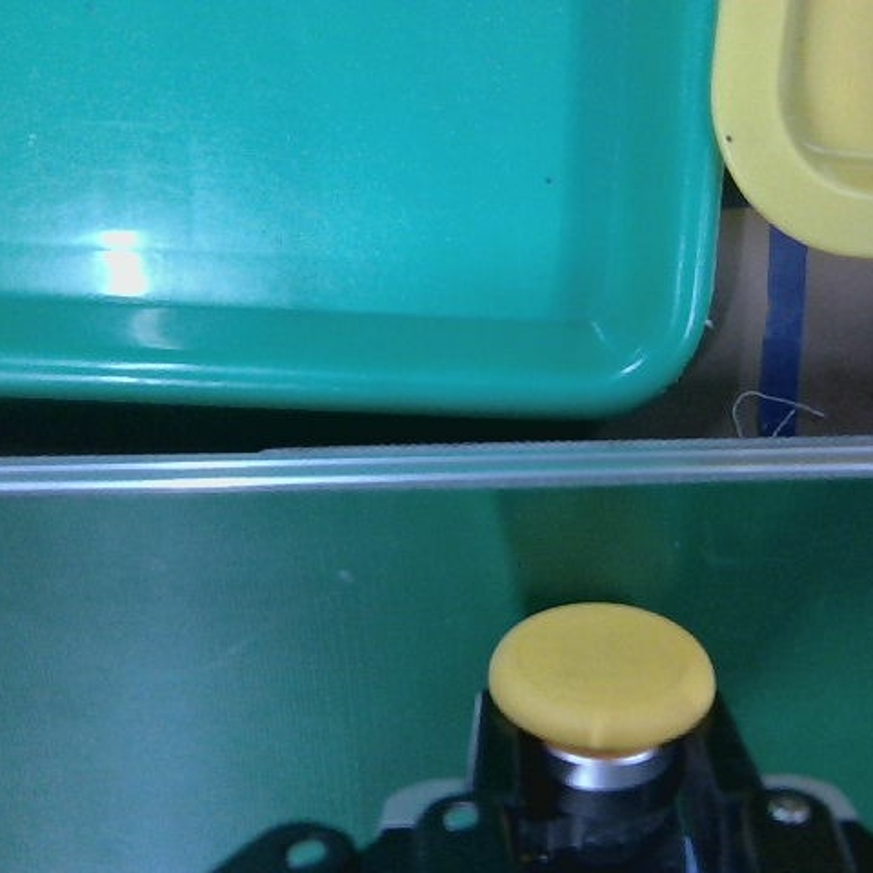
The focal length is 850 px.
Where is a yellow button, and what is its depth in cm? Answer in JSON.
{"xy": [595, 677], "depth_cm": 14.2}
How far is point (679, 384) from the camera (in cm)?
22.6
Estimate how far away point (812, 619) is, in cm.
16.4
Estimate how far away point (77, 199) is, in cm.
20.9
